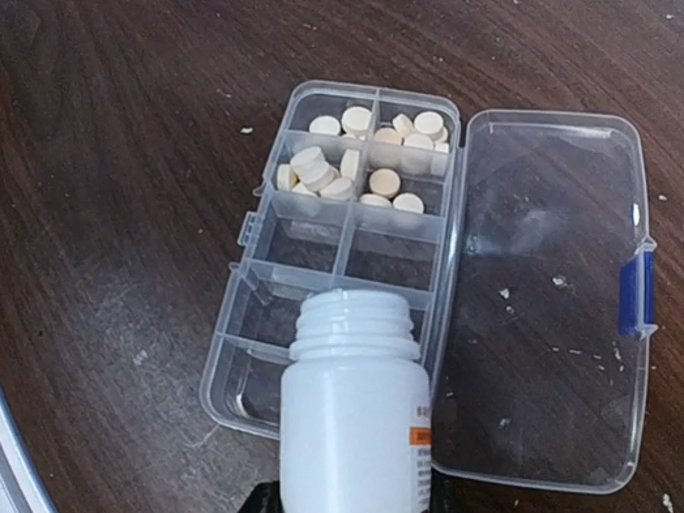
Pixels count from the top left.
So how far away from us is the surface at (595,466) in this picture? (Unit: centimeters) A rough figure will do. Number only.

12

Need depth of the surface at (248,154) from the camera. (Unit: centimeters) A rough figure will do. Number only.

17

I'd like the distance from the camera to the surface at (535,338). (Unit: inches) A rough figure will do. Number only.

5

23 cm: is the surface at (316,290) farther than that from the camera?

No.

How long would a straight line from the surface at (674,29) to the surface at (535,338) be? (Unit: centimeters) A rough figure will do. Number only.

23

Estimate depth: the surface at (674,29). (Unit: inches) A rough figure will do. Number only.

8

